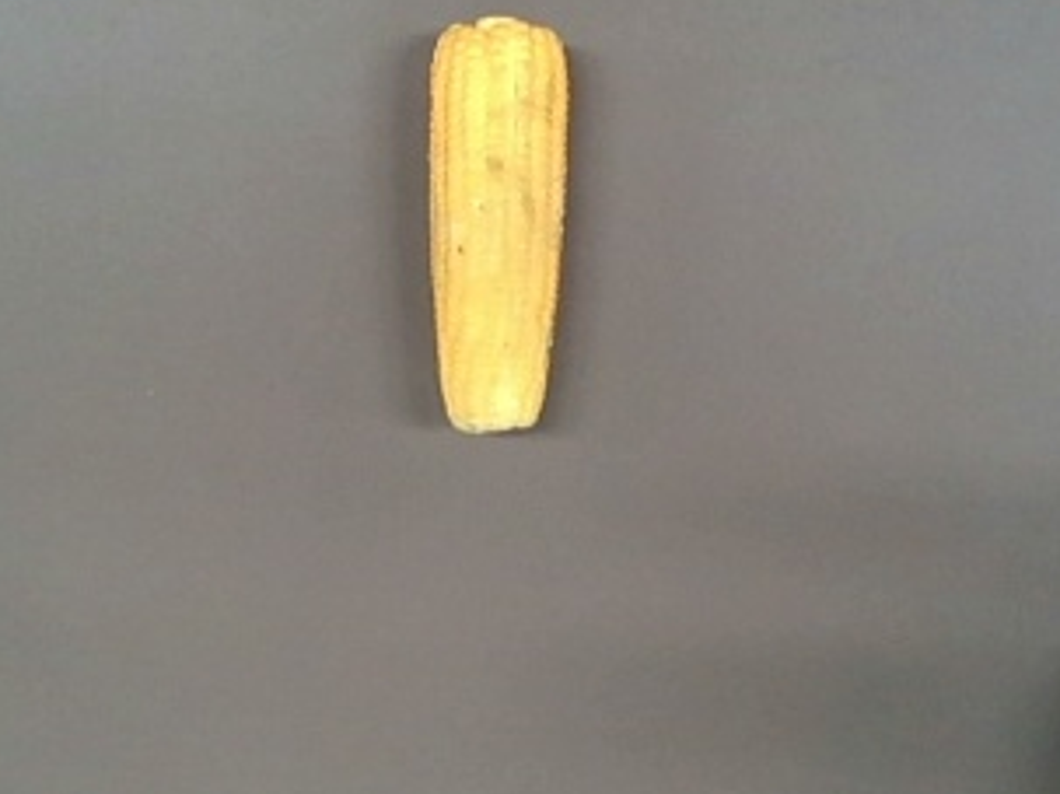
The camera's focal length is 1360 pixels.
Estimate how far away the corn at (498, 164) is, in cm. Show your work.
True size ≈ 15.2 cm
Endpoints: (498, 19), (498, 428)
Apparent size = 428 - 19 = 409 px
Depth = focal length × true size / apparent size = 1360 × 15.2 / 409 = 50.5 cm
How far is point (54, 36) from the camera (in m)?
0.525
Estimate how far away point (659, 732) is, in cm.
58.2
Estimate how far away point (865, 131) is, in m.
0.538
